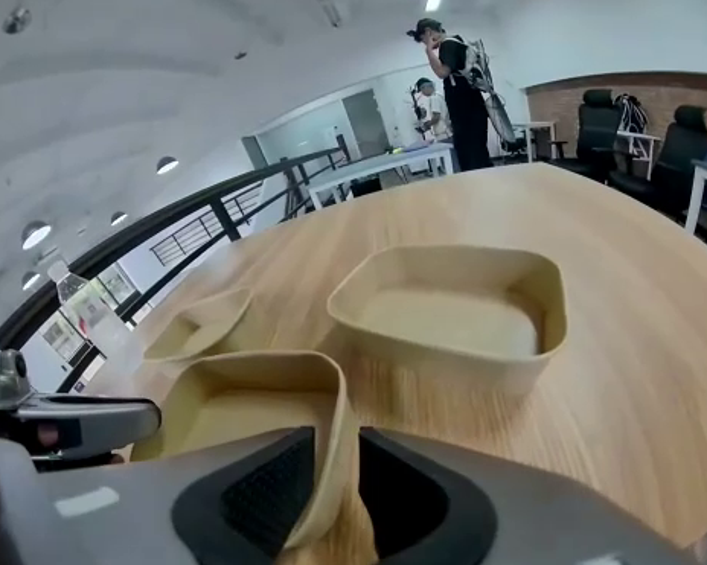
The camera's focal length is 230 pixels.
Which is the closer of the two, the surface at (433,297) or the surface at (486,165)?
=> surface at (433,297)
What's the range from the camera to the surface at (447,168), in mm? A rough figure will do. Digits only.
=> 1586
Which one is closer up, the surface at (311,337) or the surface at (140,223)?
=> surface at (311,337)
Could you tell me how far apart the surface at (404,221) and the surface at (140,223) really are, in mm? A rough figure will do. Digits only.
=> 876
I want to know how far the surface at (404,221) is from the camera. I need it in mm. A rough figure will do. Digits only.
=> 403
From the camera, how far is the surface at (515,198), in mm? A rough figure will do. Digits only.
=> 359
